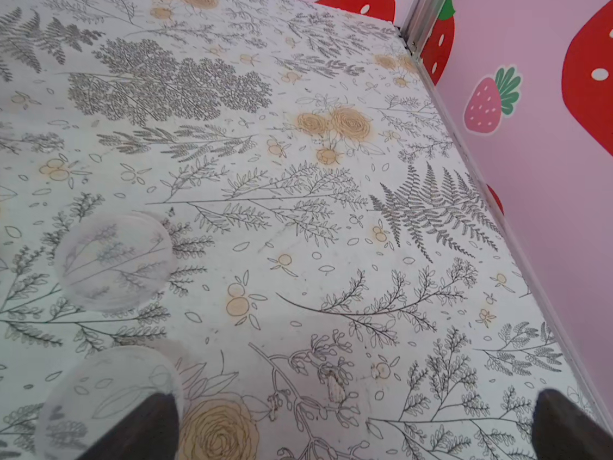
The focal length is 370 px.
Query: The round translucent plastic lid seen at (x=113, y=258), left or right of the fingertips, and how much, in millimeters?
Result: left 139 mm
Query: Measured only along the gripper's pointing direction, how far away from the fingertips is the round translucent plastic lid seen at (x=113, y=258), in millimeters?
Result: 113 mm
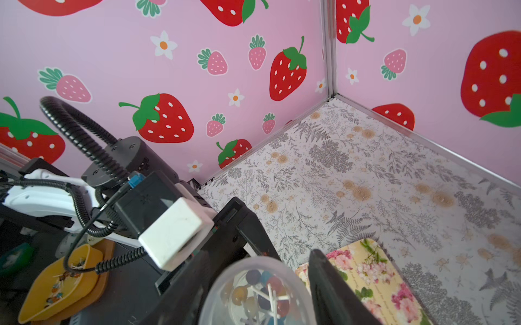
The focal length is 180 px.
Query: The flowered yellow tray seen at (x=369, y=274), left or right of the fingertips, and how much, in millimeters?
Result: right 250 mm
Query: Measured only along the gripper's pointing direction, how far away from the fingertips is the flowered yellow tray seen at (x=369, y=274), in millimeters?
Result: 197 mm
